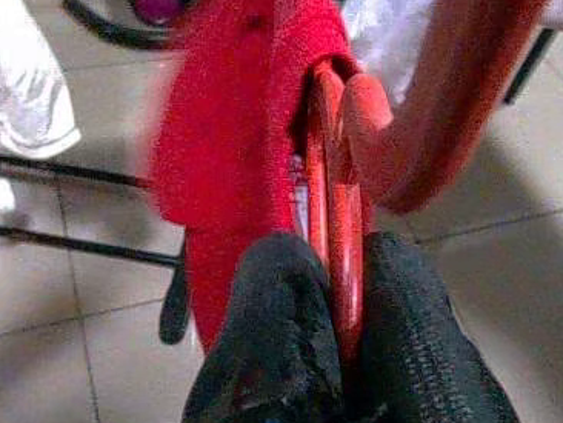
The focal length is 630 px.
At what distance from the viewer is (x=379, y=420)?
6.2cm

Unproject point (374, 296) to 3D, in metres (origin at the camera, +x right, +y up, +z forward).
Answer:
(0.011, -0.010, 0.074)

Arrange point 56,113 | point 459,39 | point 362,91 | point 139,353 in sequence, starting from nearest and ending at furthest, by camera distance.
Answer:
point 459,39, point 362,91, point 56,113, point 139,353

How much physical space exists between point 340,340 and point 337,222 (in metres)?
0.019

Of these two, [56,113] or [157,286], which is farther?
[157,286]

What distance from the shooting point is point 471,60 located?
2.00 inches

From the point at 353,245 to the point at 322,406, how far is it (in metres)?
0.028

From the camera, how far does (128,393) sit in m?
0.790

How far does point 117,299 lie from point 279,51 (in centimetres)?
80.3

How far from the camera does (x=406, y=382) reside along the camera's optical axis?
6.2 cm

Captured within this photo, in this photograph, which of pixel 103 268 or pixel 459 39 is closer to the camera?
pixel 459 39

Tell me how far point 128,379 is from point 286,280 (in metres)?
0.785

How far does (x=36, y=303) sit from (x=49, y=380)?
11.4cm

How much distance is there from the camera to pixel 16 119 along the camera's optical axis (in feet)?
1.770

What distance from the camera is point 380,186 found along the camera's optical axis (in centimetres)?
5.9

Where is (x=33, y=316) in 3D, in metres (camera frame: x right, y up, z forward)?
(-0.334, -0.141, 0.837)

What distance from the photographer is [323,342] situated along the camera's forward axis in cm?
6.5

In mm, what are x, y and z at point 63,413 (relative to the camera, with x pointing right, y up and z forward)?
(-269, -249, 768)

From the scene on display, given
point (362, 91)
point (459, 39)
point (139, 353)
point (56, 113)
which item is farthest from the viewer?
point (139, 353)

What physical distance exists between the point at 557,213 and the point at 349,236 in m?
1.114

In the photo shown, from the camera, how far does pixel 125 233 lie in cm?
92.8

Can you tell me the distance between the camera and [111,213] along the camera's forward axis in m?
0.949

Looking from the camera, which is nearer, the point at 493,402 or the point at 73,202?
the point at 493,402
